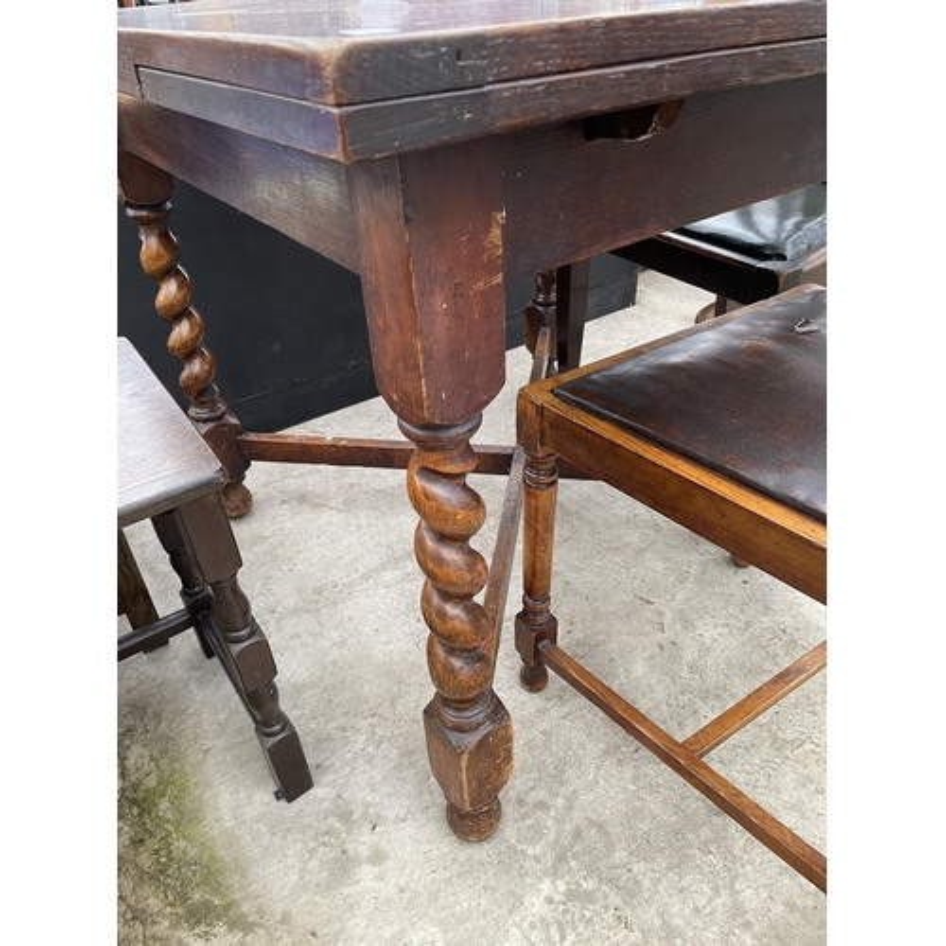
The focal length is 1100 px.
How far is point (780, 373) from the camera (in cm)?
104.3
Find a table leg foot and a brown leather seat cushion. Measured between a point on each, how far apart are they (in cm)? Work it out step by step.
Table leg foot: pixel (472, 769), depth ≈ 107.4 cm
Brown leather seat cushion: pixel (733, 398), depth ≈ 101.5 cm
Offset in the image plane ≈ 43.3 cm
Depth offset = 107.4 − 101.5 = 5.9 cm
Straight-line distance = √(offset in the image plane² + depth offset²) = √(43.3² + 5.9²) = 43.7 cm
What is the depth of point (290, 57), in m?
0.676
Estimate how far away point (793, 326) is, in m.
1.127
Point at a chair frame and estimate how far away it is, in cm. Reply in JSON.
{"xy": [691, 509], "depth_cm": 96.6}
